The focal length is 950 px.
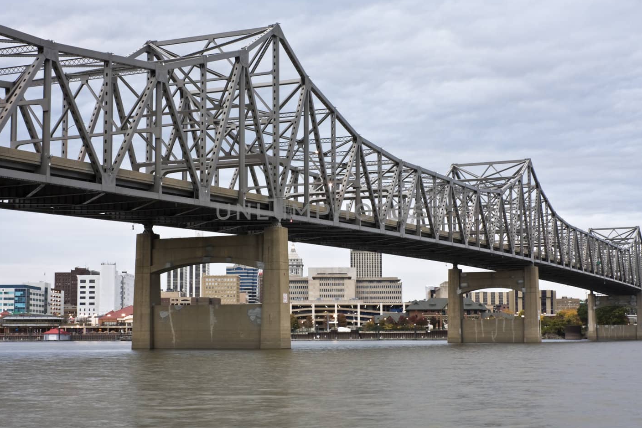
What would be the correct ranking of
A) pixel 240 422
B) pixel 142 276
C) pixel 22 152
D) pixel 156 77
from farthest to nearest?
1. pixel 142 276
2. pixel 156 77
3. pixel 22 152
4. pixel 240 422

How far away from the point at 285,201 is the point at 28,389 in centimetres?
3799

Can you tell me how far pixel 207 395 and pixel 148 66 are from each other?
30.6 meters

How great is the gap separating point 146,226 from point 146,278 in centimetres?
396

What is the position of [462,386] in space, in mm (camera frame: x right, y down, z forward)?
(4795, 5858, 32317)

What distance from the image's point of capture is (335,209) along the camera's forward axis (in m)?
74.6

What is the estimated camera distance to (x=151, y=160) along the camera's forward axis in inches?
2533

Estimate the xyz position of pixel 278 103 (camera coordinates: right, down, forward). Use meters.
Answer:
(-3.04, -7.95, 68.40)

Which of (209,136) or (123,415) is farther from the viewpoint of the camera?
(209,136)

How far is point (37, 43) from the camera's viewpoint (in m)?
44.9

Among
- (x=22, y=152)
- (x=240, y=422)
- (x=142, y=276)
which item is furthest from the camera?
(x=142, y=276)

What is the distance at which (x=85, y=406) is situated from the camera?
24.7 meters

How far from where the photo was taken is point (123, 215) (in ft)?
217

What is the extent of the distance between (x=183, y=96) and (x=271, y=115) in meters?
7.07

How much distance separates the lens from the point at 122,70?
183 feet

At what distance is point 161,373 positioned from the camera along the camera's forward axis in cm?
3868

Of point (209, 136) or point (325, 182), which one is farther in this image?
point (325, 182)

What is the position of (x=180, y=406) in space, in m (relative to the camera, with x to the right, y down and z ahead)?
(-3.62, 4.96, 24.43)

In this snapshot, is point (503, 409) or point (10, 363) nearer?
point (503, 409)

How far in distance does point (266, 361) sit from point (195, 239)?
2144 cm

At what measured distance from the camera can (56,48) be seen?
4607 centimetres

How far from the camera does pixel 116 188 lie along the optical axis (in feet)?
166

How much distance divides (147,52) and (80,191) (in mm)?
25129
